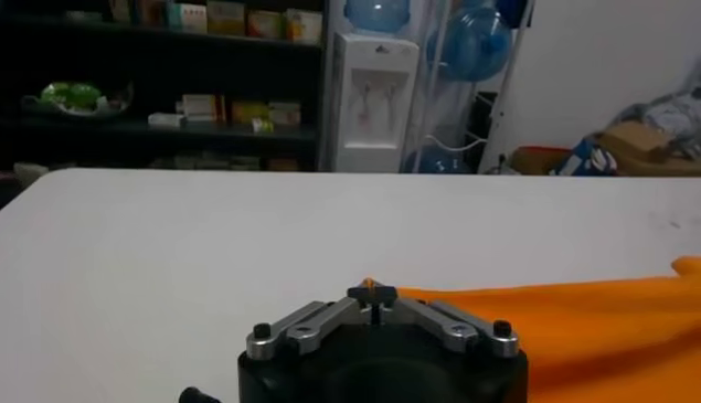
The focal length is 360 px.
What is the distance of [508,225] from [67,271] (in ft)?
1.59

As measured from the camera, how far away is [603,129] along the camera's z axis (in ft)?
7.03

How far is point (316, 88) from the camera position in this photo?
173.6 cm

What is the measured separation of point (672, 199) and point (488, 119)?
1.22 metres

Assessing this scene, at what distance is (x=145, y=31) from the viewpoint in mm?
1357

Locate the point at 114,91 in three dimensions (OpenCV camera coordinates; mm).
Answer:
(-1063, -496, 1628)

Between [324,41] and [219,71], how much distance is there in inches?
21.91

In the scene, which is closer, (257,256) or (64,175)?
(257,256)

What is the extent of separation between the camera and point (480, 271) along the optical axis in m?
0.38

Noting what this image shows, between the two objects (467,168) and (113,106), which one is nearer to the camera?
(113,106)

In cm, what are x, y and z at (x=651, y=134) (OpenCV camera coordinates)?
(160.5, -35.8, 189.9)

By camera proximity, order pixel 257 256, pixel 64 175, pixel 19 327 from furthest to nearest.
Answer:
pixel 64 175
pixel 257 256
pixel 19 327

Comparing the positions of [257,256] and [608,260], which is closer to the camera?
[257,256]

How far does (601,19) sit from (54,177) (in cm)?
233.2

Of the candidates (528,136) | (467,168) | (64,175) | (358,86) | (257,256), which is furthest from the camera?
(528,136)

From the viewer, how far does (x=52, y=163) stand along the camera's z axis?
164.0cm

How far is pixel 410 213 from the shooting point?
47.1 cm

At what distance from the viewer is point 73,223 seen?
0.39m

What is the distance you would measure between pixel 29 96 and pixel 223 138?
0.74 m

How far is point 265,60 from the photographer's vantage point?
66.25 inches

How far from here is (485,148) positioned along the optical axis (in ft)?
5.63

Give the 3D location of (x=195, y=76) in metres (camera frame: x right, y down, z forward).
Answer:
(-0.712, -0.574, 1.672)

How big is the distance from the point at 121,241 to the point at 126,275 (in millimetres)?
55
